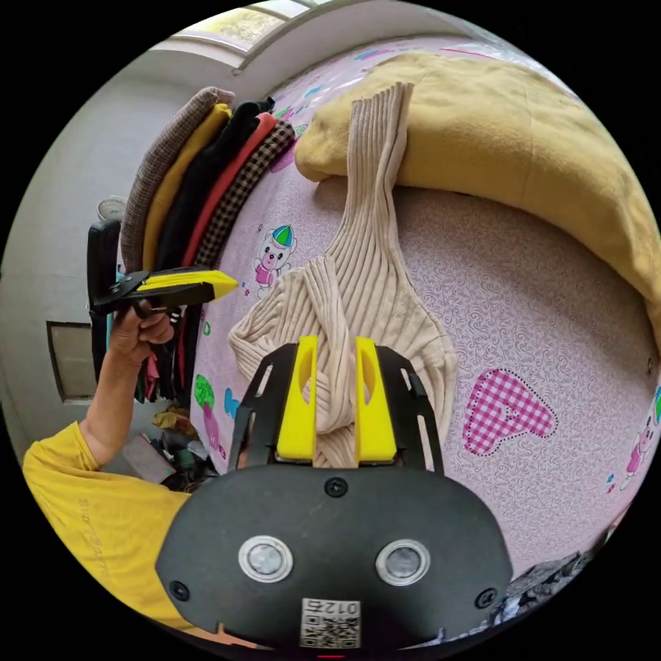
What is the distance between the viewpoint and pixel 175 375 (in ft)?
1.916

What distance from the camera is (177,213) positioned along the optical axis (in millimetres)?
331

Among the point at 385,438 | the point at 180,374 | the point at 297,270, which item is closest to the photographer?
the point at 385,438

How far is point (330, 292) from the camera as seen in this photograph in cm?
21.6

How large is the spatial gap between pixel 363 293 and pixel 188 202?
1.628 ft

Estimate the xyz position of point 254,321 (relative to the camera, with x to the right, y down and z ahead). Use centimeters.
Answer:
(-12.4, -2.5, 29.6)

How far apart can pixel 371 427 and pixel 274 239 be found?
361 mm

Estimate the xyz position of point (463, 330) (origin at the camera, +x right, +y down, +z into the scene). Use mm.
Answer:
(121, -5, 153)

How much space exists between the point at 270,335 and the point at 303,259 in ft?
0.414

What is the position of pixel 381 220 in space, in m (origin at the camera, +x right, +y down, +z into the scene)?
(0.051, -0.120, 0.176)

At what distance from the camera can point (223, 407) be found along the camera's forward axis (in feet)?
1.380

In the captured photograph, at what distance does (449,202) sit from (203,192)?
52.5 cm

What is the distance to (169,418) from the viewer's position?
5.458ft

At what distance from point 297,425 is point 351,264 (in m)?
0.189

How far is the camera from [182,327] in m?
0.567

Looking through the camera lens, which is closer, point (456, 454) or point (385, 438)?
point (385, 438)

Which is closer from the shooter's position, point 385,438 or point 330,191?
point 385,438

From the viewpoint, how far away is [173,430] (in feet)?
5.513

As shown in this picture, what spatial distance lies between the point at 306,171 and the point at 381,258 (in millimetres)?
200

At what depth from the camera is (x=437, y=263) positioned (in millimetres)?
168

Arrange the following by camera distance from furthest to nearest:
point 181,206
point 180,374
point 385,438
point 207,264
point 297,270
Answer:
1. point 180,374
2. point 207,264
3. point 181,206
4. point 297,270
5. point 385,438

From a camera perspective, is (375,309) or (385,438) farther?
(375,309)

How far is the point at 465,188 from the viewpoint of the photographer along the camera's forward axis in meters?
0.121
